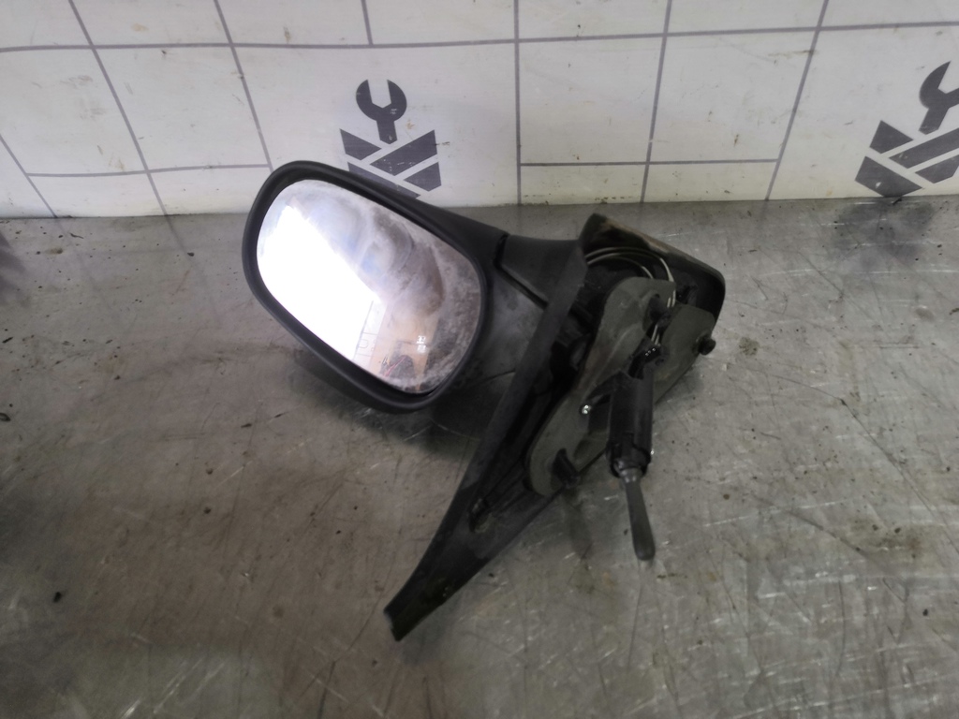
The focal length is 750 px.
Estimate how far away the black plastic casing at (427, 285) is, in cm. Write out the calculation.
Edges: (242, 246), (532, 336)
True span ≈ 19.6 cm
Apparent span = √((532 - 242)² + (336 - 246)²) = 304 px
Depth = focal length × true span / apparent span = 750 × 19.6 / 304 = 48.4 cm
